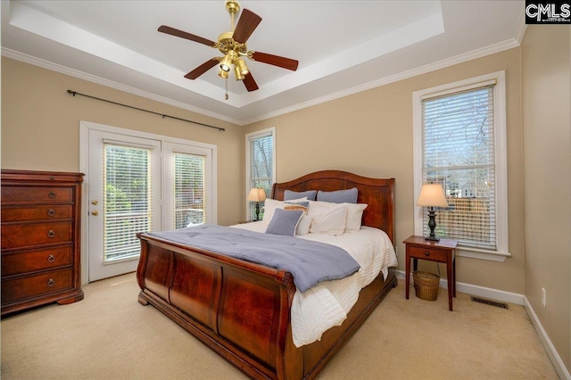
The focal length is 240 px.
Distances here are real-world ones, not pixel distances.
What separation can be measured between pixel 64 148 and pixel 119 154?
1.94ft

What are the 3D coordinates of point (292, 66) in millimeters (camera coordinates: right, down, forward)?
(64, -1190, 2281)

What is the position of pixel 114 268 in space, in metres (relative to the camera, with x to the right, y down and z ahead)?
(-2.44, 1.13, 3.38)

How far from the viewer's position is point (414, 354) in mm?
1732

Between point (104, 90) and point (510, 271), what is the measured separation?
5.48m

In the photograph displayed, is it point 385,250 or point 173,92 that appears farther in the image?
point 173,92

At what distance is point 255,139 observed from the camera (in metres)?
5.03

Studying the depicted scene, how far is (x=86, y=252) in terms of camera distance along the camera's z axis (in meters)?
3.15

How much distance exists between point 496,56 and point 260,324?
11.6 feet

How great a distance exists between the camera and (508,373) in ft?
5.08

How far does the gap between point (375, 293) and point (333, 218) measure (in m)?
0.87

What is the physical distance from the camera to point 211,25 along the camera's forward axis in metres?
2.63

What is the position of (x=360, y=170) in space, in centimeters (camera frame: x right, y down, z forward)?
(111, -28, 350)

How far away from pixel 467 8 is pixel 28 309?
5.08 m

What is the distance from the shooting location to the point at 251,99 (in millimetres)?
4160

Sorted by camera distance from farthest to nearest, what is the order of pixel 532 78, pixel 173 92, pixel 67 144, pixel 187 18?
pixel 173 92
pixel 67 144
pixel 187 18
pixel 532 78

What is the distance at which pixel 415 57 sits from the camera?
9.19 ft

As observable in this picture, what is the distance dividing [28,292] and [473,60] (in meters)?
5.34

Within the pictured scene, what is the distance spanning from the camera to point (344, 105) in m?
3.68

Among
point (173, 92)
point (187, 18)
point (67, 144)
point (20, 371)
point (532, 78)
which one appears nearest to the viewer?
point (20, 371)

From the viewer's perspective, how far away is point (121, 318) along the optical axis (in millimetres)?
2250

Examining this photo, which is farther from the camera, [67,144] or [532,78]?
[67,144]
